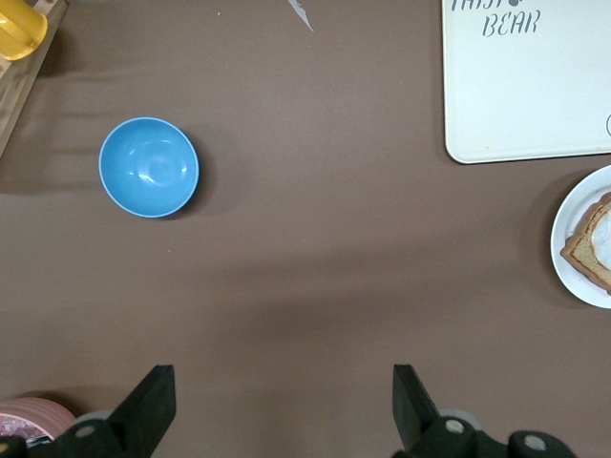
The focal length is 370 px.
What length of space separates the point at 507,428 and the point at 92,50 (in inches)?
34.15

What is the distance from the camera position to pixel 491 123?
0.54 meters

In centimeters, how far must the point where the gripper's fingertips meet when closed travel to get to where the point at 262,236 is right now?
40.4

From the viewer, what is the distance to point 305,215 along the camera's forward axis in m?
0.56

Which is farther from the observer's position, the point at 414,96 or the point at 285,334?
the point at 285,334

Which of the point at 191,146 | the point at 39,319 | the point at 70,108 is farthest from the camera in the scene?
the point at 39,319

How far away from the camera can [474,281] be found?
573 millimetres

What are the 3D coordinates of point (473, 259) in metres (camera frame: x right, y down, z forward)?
(0.254, 0.040, 0.568)

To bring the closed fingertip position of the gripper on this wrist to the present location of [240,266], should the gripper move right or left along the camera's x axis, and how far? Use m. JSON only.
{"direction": "left", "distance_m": 0.094}

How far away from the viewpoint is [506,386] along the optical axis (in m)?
0.59

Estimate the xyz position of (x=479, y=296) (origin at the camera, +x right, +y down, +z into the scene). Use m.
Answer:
(0.268, 0.099, 0.576)

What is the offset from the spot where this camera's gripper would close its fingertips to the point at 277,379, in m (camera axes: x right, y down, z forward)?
(-0.039, 0.171, 0.424)

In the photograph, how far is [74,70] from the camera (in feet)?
1.72

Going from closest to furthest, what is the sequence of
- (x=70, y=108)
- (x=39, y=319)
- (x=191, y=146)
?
1. (x=191, y=146)
2. (x=70, y=108)
3. (x=39, y=319)

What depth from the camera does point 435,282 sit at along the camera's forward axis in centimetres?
57.2

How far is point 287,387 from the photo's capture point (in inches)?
23.23

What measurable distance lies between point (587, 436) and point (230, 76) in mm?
806

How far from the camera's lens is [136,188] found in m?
0.53

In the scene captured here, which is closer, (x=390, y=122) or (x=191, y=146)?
(x=191, y=146)

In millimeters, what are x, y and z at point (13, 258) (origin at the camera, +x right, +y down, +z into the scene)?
(-448, 38, 557)

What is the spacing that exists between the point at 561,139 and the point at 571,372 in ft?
1.22

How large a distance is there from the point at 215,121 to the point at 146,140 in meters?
0.10

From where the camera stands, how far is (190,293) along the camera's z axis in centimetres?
56.9

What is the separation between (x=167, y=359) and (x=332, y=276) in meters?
0.29

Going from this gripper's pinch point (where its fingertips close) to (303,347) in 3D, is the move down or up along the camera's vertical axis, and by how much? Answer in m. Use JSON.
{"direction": "down", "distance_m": 0.118}

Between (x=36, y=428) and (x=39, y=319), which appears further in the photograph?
(x=39, y=319)

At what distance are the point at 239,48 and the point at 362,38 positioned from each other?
0.18 m
